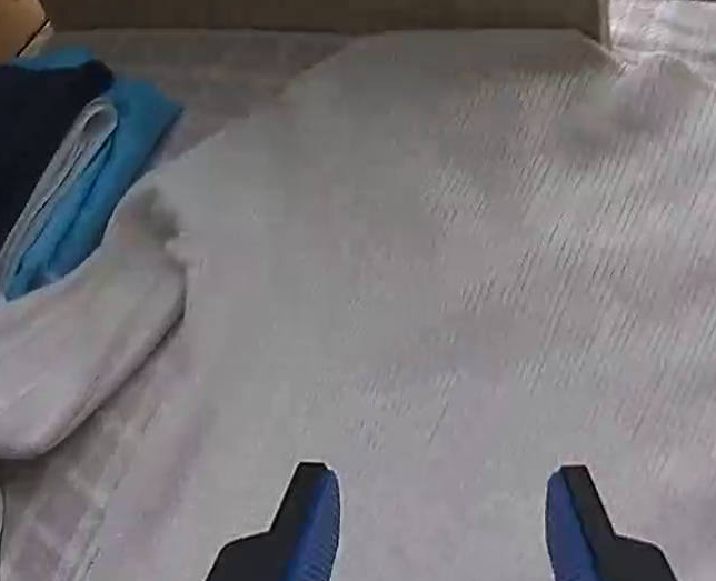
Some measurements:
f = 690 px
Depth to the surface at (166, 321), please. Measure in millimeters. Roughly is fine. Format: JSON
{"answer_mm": 362}
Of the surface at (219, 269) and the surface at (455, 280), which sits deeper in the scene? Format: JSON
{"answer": "surface at (219, 269)"}
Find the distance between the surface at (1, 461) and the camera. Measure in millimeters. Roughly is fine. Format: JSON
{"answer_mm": 368}
